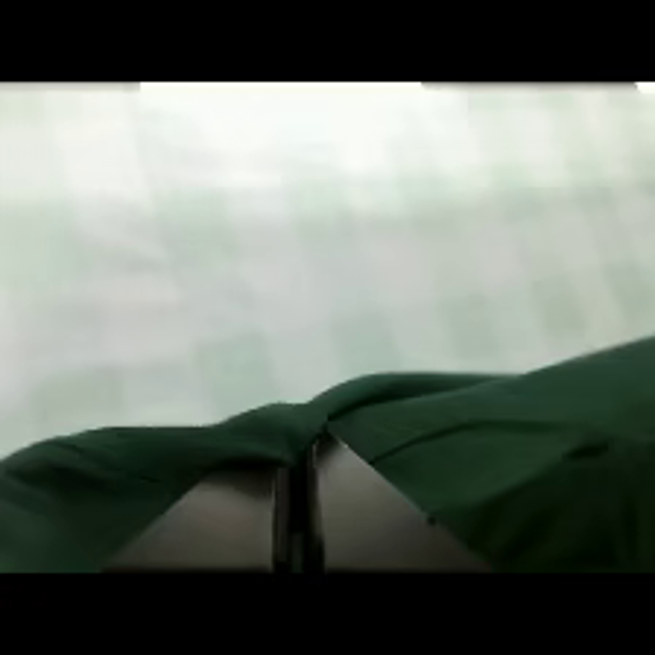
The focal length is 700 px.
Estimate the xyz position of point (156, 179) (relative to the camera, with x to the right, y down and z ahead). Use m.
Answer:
(-0.075, -0.080, 0.355)

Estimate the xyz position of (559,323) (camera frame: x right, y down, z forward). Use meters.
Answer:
(0.169, -0.010, 0.465)

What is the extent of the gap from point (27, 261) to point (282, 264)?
0.128 m

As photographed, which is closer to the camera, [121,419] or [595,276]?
[121,419]

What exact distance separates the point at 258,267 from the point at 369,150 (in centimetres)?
11.6

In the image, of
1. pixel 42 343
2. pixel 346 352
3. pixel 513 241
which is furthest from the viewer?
pixel 513 241

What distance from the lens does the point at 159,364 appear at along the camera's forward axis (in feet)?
1.087

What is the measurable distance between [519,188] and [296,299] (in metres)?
0.203

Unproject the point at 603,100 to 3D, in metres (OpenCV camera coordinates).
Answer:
(0.237, -0.189, 0.558)

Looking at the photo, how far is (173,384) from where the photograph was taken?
0.332 m

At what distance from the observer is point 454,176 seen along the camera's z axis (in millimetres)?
456

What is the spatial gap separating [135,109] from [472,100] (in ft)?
0.793

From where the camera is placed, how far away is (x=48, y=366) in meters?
0.307

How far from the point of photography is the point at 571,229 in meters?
0.498

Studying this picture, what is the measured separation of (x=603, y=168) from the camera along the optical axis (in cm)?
53.5

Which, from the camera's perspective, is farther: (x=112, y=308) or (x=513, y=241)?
(x=513, y=241)

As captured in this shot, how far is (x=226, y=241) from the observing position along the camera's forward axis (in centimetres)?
36.5

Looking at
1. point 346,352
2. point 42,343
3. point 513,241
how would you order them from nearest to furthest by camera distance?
point 42,343
point 346,352
point 513,241

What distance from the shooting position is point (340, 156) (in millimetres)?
416

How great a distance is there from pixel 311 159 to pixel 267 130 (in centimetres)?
3.0

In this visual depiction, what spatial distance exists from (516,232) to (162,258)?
0.247 metres

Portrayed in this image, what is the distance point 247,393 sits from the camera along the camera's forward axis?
348mm

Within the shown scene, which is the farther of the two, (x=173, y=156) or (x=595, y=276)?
(x=595, y=276)
